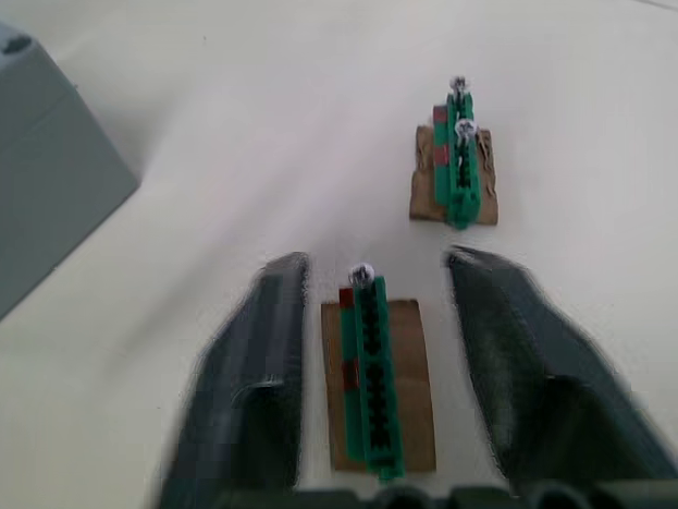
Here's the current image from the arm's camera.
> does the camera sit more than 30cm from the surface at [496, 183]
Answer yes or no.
No.
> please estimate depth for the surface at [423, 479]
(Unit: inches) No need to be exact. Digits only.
4
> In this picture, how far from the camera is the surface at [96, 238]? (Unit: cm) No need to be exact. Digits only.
14
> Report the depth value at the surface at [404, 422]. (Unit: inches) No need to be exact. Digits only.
4
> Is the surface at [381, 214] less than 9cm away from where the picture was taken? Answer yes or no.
No.
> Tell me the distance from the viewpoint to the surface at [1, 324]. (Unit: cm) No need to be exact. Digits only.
13
